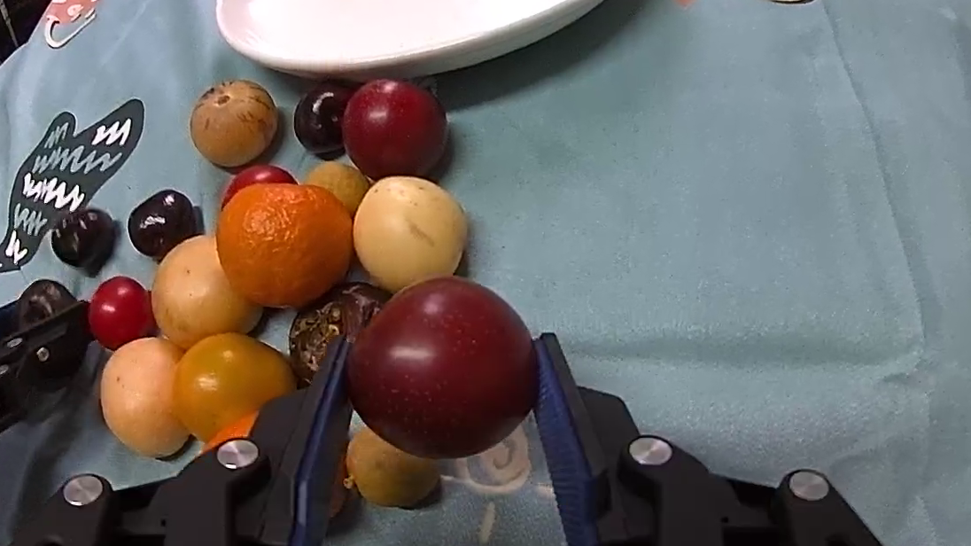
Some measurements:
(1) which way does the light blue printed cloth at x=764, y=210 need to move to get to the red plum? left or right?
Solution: left
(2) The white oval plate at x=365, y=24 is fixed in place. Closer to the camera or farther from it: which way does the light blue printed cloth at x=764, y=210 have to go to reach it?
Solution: farther
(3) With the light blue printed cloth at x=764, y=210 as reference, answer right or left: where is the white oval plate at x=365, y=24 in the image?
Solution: left
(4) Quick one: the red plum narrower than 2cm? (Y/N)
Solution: N
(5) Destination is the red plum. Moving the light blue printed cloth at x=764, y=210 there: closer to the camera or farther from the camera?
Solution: closer
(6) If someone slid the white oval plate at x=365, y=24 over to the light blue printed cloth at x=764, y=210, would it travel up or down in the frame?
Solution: down
